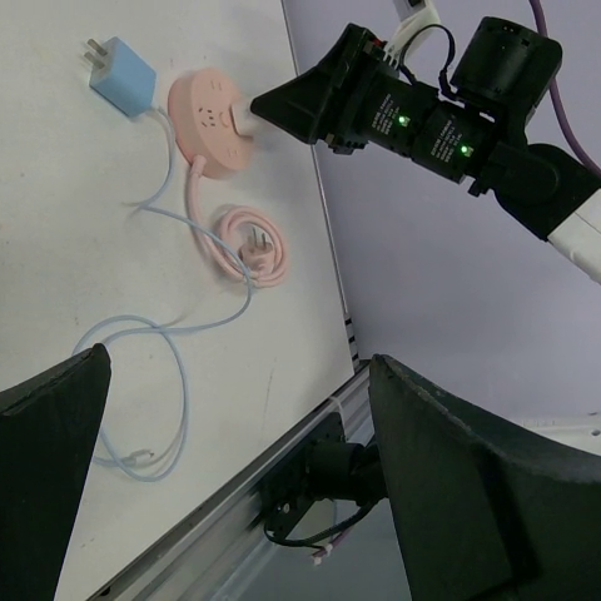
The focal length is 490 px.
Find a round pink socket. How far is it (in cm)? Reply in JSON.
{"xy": [202, 99], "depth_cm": 46.9}
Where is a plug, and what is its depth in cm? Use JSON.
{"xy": [122, 75], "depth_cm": 37.4}
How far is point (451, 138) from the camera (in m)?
0.394
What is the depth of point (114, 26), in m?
0.409
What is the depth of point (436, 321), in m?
0.755
